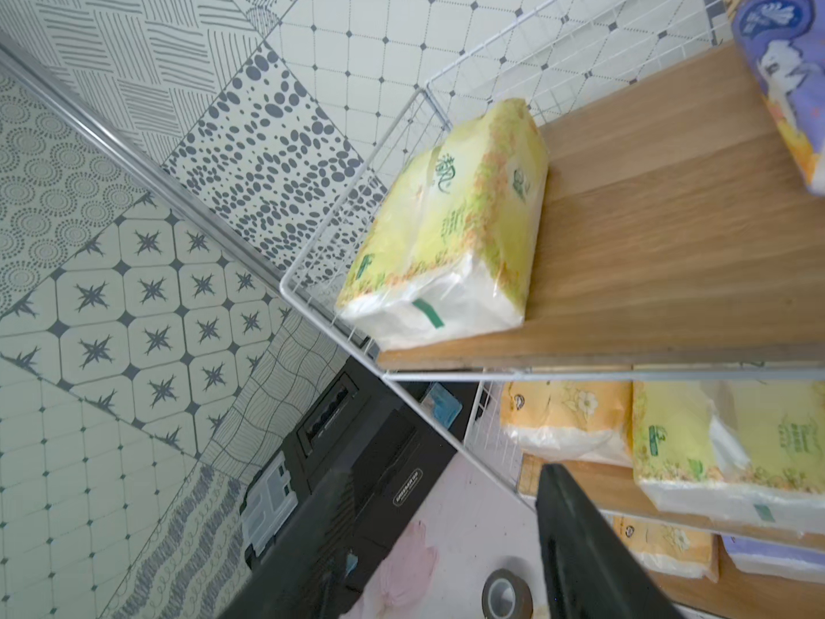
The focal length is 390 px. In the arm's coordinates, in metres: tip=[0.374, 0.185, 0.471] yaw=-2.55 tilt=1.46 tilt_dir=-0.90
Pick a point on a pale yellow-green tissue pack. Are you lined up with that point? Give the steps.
Pale yellow-green tissue pack: at (437, 282)
Going straight down, the gripper lands at: (522, 552)
Error right in the image ≈ -0.002 m
Error up in the image ≈ 0.079 m
Image right, in the arm's axes = (cos(yaw), sin(yaw)) = (cos(-2.55), sin(-2.55)) = (-0.830, -0.558)
Image up, in the arm's axes = (-sin(yaw), cos(yaw)) = (0.558, -0.830)
Move = error right · image right + error up · image up = -0.002 · (-0.830, -0.558) + 0.079 · (0.558, -0.830) = (0.046, -0.064) m
Goal = tip + move = (0.374, 0.185) + (0.046, -0.064) = (0.420, 0.121) m
Length of the move = √(0.046² + (-0.064)²) = 0.079 m
Lined up (within 0.02 m)? 0.079 ≥ 0.02, so no
